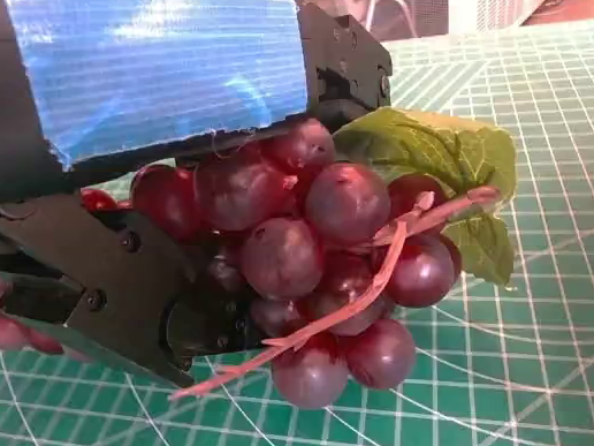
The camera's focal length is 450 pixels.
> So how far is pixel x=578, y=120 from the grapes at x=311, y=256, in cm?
16.4 cm
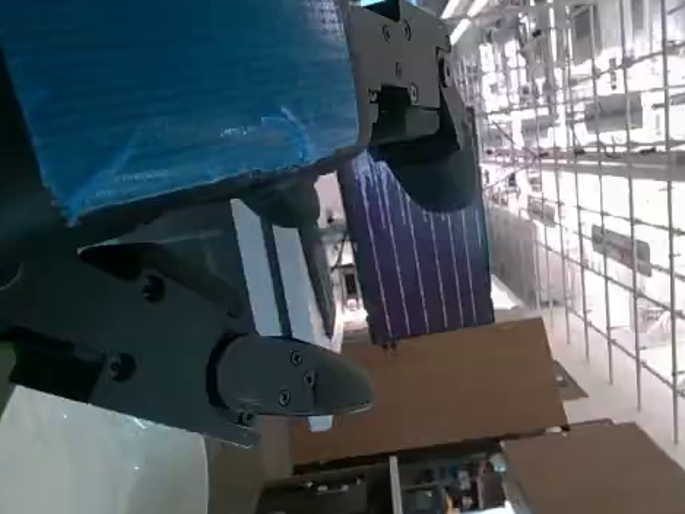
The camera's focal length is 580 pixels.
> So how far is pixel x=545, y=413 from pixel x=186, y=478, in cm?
283.7 cm
